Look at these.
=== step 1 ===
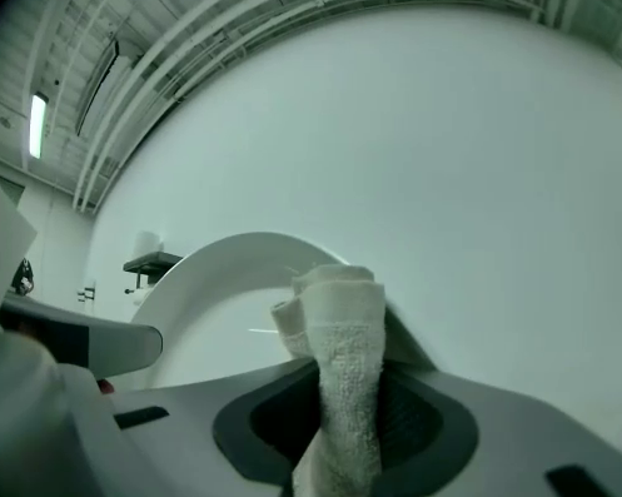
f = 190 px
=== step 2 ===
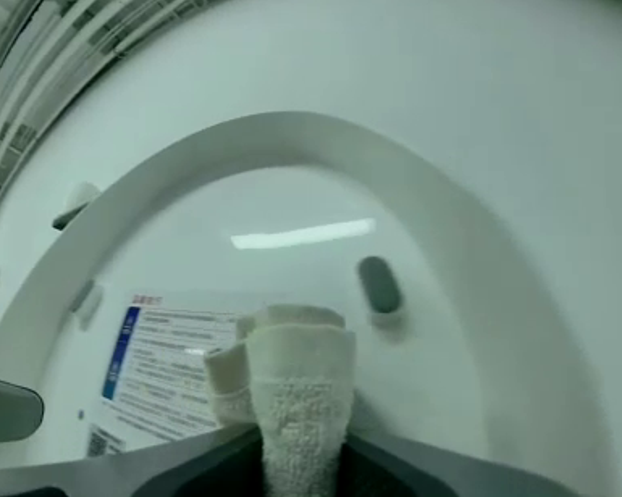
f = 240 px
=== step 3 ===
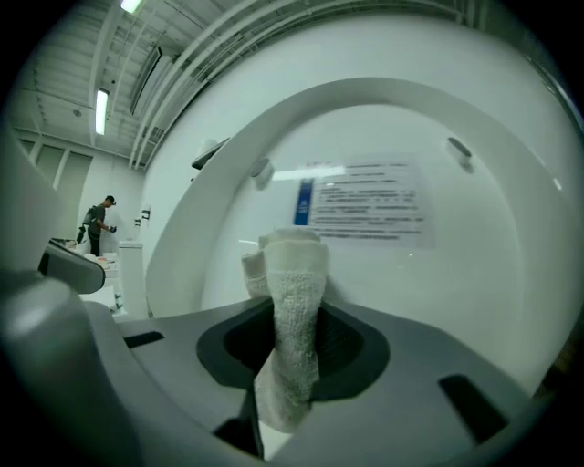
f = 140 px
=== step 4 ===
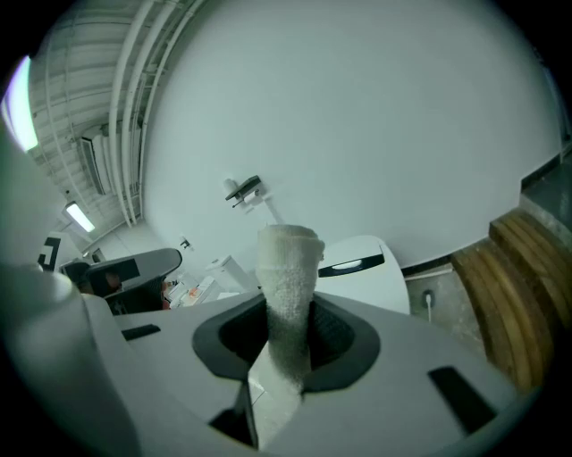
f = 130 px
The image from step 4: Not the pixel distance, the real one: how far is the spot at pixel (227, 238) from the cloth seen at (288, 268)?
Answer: About 1.377 m
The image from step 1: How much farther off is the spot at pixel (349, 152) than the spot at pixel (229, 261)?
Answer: About 0.130 m
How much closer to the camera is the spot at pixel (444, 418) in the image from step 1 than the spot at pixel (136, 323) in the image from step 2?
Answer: 0.125 m
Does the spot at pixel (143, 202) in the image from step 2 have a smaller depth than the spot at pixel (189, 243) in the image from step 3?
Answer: No
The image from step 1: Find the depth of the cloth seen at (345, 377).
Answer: About 0.073 m
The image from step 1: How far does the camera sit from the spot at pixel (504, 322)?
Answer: About 0.142 m
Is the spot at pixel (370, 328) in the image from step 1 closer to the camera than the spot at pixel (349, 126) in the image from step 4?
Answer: Yes
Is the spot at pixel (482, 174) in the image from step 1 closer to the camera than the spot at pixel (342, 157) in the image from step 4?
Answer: Yes
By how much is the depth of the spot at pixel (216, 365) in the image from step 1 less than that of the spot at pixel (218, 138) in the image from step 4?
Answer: 0.634 m
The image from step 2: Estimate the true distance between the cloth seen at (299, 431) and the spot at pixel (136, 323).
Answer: About 0.165 m
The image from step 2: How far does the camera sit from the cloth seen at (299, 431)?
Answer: About 0.068 m
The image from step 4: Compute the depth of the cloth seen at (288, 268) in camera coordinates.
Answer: About 0.083 m
